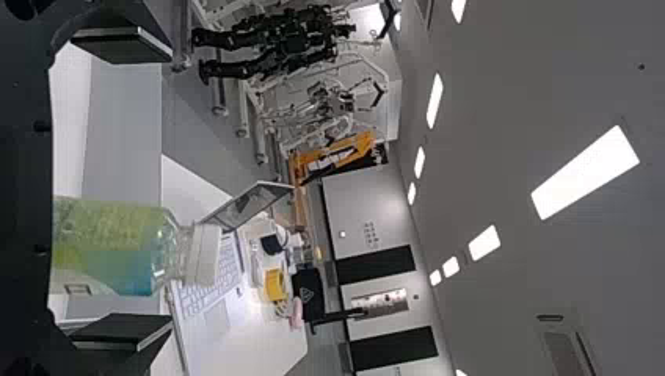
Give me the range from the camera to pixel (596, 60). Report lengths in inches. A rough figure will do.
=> I'd estimate 86in.
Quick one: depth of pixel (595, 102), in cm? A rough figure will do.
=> About 224cm.
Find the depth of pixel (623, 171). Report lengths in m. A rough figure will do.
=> The camera is 2.10m from pixel (623, 171).
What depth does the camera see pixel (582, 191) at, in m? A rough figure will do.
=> Approximately 2.45m.
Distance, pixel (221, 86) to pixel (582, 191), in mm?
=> Roughly 3059mm.
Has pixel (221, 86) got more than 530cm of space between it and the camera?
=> no
